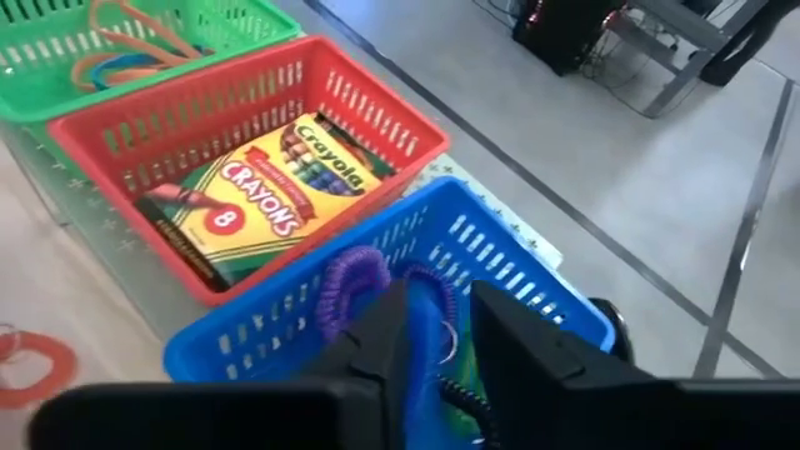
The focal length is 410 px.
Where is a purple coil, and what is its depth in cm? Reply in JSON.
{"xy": [356, 273], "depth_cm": 16.5}
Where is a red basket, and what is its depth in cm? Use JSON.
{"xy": [138, 139], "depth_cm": 18.7}
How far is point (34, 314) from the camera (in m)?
0.284
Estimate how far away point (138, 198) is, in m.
0.200
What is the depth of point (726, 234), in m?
1.628
